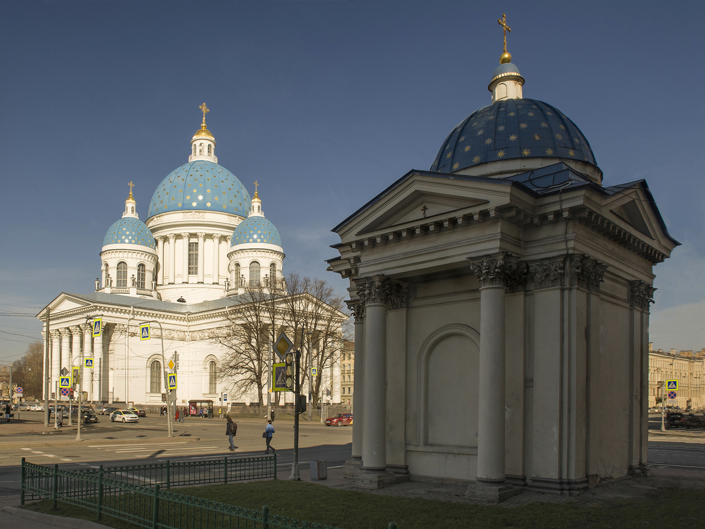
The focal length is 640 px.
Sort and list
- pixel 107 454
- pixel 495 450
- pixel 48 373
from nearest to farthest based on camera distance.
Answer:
pixel 495 450
pixel 107 454
pixel 48 373

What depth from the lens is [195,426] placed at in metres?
50.0

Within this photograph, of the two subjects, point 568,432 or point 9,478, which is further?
point 9,478

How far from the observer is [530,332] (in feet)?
49.8

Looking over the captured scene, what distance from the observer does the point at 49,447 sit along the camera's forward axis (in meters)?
29.9

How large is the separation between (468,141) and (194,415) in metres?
52.0

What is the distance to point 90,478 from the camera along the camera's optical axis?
476 inches

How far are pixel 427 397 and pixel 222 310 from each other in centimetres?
5724

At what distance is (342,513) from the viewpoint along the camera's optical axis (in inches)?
487

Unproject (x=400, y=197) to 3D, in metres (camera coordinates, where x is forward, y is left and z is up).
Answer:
(16.77, -1.28, 1.75)

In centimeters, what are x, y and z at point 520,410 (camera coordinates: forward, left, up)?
(1489, -394, -342)

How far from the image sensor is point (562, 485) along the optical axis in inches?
554

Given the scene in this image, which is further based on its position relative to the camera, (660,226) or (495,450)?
(660,226)

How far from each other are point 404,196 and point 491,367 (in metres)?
5.09

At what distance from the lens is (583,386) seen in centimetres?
1460

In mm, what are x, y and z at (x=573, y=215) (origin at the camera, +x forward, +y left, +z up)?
(14671, -5100, 1129)

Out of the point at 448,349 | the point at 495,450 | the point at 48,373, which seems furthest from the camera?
the point at 48,373

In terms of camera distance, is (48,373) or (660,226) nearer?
(660,226)

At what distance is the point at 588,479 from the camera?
14.6m

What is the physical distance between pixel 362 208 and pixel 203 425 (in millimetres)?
38000

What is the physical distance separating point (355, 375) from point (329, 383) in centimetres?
5398

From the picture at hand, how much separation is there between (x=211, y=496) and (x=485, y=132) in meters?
13.4

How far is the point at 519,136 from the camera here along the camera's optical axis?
1957 cm
